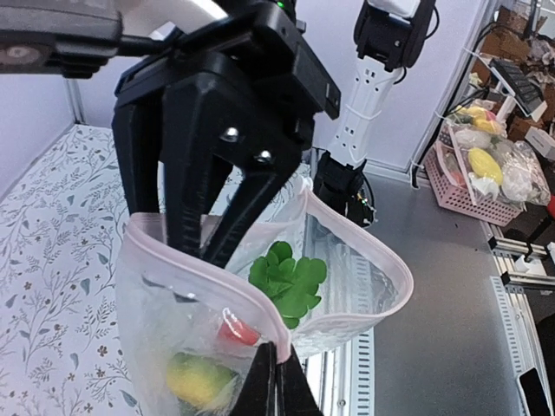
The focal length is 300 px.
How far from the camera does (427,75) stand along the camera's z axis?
1.931 feet

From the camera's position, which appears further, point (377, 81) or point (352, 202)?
point (352, 202)

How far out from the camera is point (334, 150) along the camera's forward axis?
0.499 m

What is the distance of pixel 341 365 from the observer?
1.308ft

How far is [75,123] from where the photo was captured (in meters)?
0.767

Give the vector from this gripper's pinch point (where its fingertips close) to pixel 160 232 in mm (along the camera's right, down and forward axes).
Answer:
(-47, -40, 21)

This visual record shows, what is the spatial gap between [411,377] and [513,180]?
0.548m

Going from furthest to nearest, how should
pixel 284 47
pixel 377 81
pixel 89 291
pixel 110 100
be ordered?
pixel 110 100 → pixel 89 291 → pixel 377 81 → pixel 284 47

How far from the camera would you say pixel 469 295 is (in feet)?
1.689

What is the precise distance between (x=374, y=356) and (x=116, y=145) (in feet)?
1.521

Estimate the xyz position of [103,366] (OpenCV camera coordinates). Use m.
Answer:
(-0.250, 0.237, 0.338)

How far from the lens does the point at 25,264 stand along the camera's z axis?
41.3 cm

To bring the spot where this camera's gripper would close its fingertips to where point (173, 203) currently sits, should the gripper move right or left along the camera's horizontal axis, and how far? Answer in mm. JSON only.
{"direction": "left", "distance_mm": 35}

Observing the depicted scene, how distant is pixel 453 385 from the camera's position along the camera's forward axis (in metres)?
0.380

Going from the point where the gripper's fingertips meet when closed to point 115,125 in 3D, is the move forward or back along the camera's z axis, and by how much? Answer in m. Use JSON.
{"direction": "forward", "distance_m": 0.023}

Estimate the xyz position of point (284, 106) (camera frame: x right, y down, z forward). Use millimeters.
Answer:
(4, -40, 115)

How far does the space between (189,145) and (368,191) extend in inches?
25.72

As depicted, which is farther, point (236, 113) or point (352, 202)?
point (352, 202)

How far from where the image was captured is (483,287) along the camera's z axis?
535 millimetres

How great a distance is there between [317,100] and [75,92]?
0.911 meters

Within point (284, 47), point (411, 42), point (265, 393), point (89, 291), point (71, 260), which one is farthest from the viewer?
point (71, 260)

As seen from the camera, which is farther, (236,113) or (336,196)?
(336,196)

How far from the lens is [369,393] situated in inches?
14.54

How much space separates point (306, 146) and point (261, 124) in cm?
3.2

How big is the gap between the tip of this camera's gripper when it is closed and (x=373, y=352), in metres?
0.407

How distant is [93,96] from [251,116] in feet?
2.885

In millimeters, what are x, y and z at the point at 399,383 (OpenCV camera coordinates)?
(199, 285, 383)
